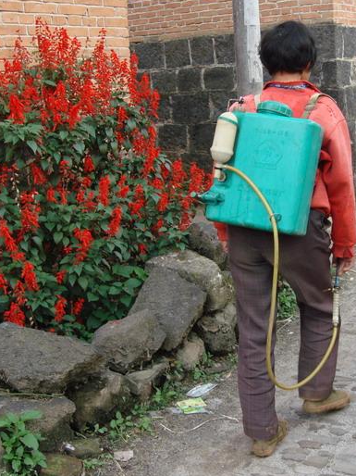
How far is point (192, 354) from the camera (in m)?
5.043
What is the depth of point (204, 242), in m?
5.590
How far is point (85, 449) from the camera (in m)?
3.979
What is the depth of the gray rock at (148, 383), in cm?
455.5
